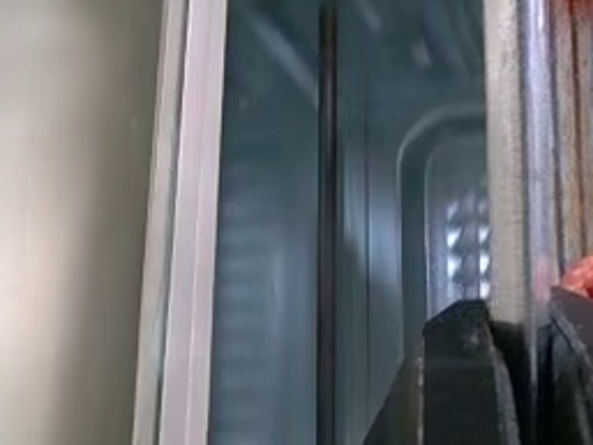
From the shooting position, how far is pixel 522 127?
0.084 metres

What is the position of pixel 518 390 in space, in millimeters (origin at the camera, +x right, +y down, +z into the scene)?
(19, 14, 75)

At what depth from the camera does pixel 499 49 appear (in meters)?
0.087

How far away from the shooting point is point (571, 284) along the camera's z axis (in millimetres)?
98

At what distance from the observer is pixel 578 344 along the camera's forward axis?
72 mm

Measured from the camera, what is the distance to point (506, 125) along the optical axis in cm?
8.4

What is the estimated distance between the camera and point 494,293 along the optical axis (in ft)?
0.264

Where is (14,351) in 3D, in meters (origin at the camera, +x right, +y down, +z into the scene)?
(-0.081, 0.038, 0.276)

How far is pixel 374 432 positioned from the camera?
0.230ft

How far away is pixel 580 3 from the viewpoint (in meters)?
0.116

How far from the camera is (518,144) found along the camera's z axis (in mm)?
83
